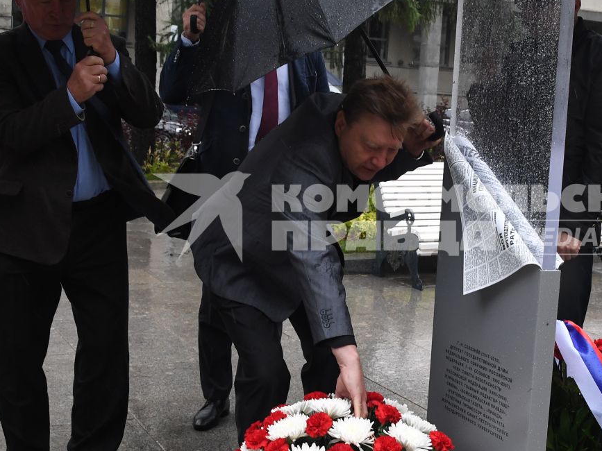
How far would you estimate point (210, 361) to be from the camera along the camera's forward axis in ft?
17.1

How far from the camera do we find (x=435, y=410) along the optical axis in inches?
151

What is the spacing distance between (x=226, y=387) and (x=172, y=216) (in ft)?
3.88

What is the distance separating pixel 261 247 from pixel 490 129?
87 cm

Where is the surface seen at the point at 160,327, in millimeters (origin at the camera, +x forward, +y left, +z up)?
(7145, 904, -666)

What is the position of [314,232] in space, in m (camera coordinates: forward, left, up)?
(3.52, -0.04, -0.02)

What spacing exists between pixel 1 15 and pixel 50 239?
90.1 ft

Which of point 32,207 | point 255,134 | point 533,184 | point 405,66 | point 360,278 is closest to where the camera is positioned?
point 533,184

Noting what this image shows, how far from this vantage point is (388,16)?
516 inches

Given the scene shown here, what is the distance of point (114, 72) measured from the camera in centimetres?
404

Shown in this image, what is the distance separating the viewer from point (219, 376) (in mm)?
5212

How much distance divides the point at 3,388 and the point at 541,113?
226 cm

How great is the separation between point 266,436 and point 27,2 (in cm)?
178

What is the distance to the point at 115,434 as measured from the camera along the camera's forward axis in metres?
4.33

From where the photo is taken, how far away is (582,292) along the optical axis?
4.82 m

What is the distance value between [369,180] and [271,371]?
75 centimetres

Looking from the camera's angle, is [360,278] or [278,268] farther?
[360,278]

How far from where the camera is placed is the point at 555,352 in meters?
3.67

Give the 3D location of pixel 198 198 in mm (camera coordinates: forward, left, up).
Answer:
(4439, 410, 112)

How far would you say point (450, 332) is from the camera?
3.70m

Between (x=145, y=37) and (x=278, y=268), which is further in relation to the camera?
(x=145, y=37)

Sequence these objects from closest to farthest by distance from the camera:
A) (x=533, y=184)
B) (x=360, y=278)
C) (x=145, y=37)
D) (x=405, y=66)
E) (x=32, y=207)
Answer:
(x=533, y=184) → (x=32, y=207) → (x=360, y=278) → (x=145, y=37) → (x=405, y=66)
